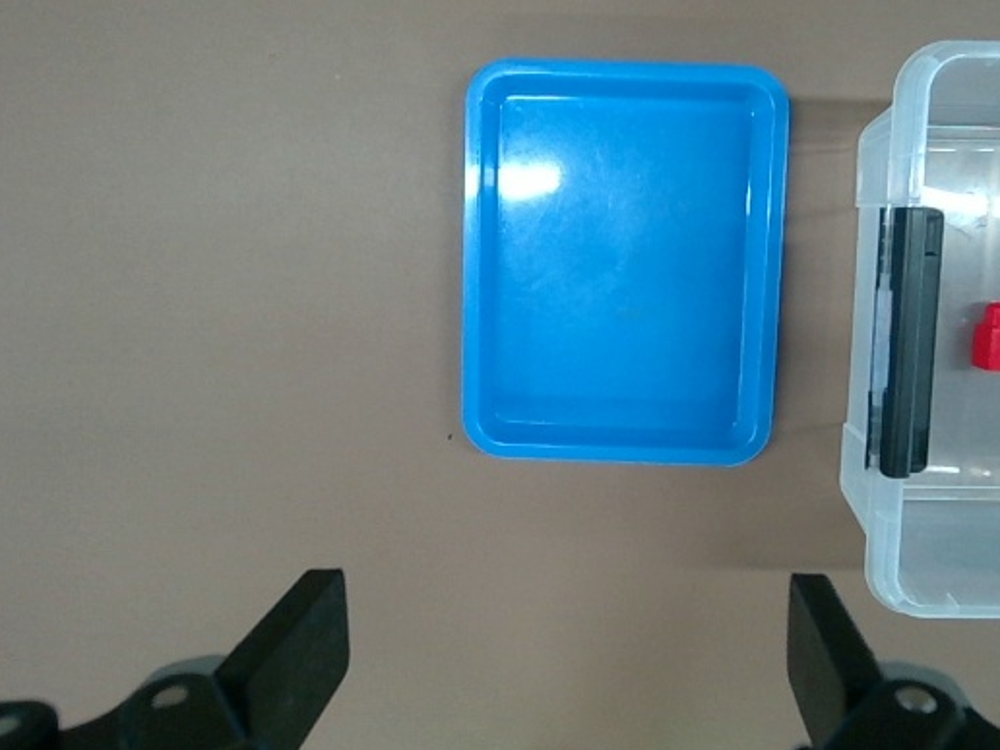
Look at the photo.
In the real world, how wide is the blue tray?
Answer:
approx. 0.265 meters
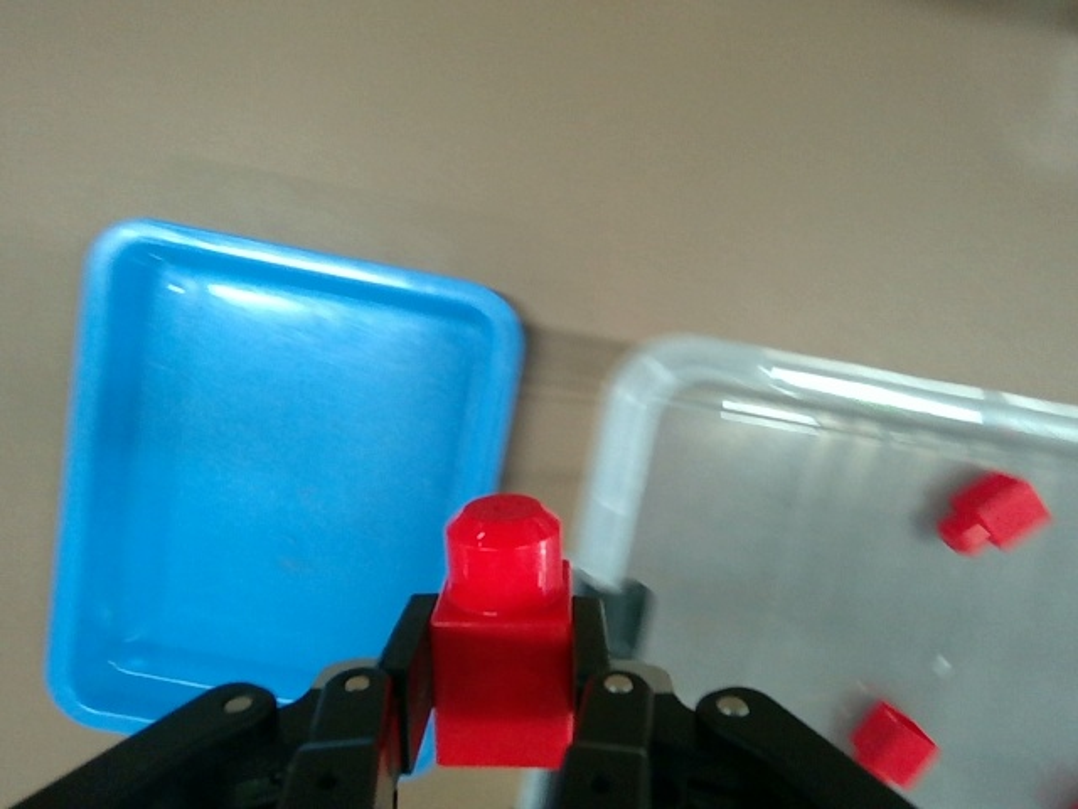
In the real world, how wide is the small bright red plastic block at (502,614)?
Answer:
approx. 0.030 meters
